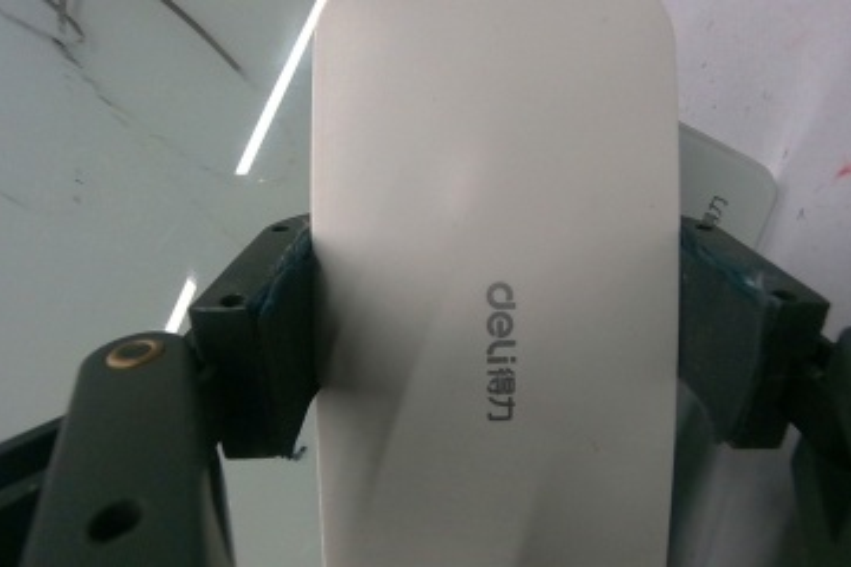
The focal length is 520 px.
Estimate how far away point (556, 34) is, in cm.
8.8
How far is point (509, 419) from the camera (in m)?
0.090
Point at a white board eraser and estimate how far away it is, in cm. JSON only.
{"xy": [497, 199], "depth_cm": 8.9}
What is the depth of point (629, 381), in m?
0.090
